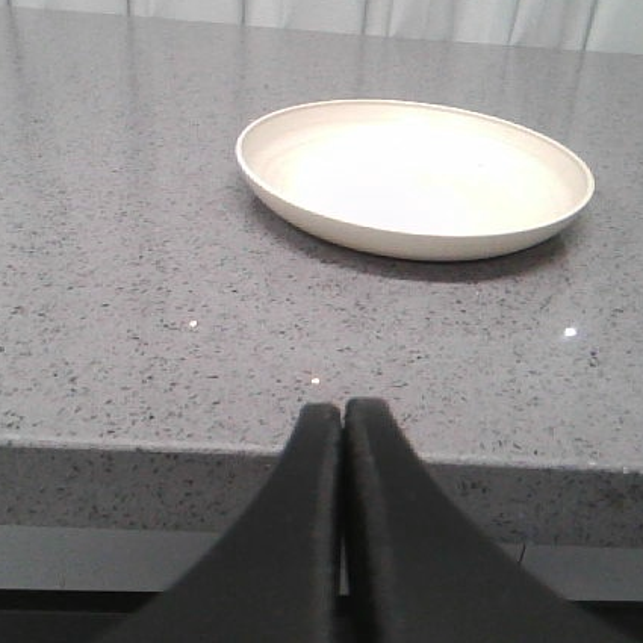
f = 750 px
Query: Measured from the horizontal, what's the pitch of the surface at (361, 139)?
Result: about 15°
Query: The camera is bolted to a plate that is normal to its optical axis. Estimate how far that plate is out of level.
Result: about 56°
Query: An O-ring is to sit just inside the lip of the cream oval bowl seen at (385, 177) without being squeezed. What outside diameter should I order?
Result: about 19.1 cm
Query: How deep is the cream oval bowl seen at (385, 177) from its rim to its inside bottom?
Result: about 2.4 cm
